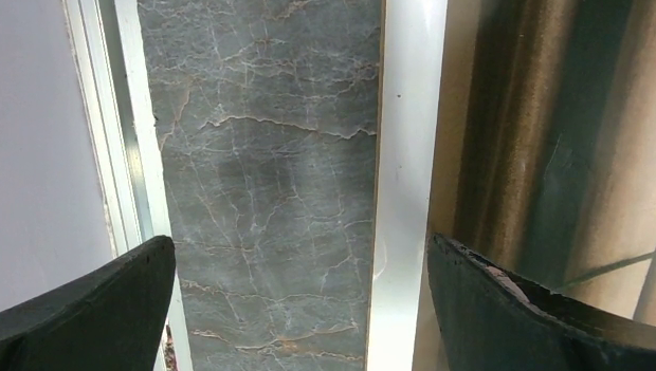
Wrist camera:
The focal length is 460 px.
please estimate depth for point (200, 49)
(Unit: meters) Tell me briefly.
0.156m.

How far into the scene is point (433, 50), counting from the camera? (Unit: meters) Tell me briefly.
Roughly 0.131m from the viewpoint.

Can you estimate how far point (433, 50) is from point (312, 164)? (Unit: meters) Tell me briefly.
roughly 0.055m

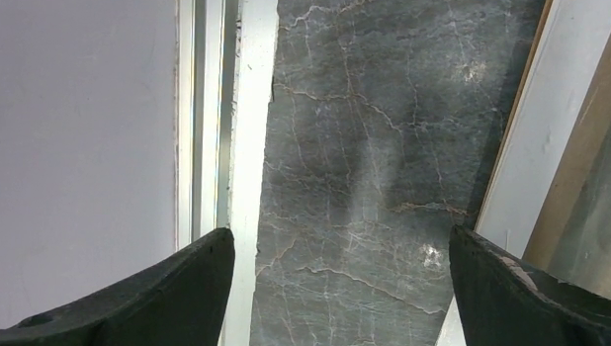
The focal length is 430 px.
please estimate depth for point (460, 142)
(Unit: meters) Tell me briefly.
0.137m.

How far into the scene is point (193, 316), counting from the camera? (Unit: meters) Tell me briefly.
Roughly 0.110m from the viewpoint.

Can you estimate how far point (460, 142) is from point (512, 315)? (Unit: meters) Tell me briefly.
roughly 0.064m

